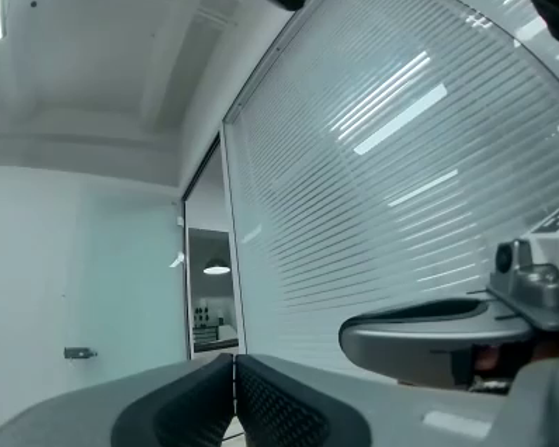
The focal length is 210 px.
the point at [297, 340] distance to camera (meters):
0.60
measured depth of the point at [141, 65] (meters):
1.62
depth reading for the point at [393, 236] (meters):
0.48
the point at [327, 353] depth estimate (meters):
0.52
estimated depth of the point at [211, 138] (meters):
1.40
